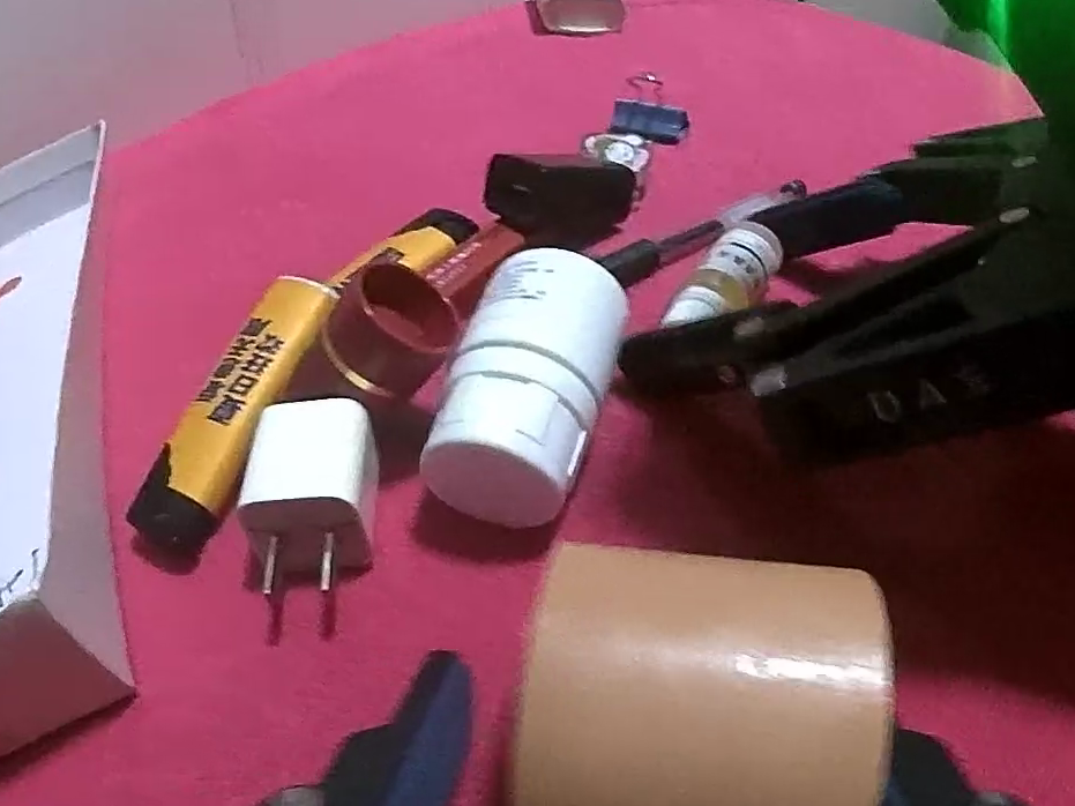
Query: Which way would a fan aimed from the tan tape roll at the yellow lighter push the air, left or right as seen by the camera?
Result: left
Query: Is the right half of the image free of the white plug?
Result: yes
Query: Which edge of the photo, left or right, is the yellow lighter farther from?
Result: right
Query: If the camera fired its flash, would the yellow lighter catch more of that light than the tan tape roll?
Result: no
Query: If a robot used the white pill bottle @ [528, 380]'s position as its estimate of where the tan tape roll is, which way would that estimate be off in the image, left or right?
Result: left
Query: If the camera were focused on the tan tape roll, would switching to the white pill bottle @ [528, 380] mean focusing nearer?
Result: no
